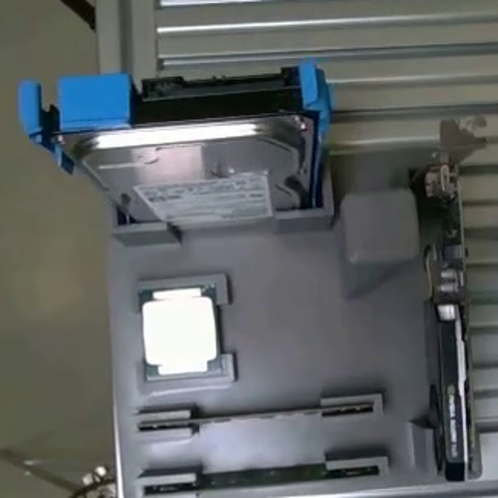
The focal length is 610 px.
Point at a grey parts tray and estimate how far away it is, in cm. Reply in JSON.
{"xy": [327, 362], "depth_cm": 37.0}
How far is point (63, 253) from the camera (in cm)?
124.5
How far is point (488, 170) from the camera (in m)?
0.382
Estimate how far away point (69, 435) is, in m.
1.224
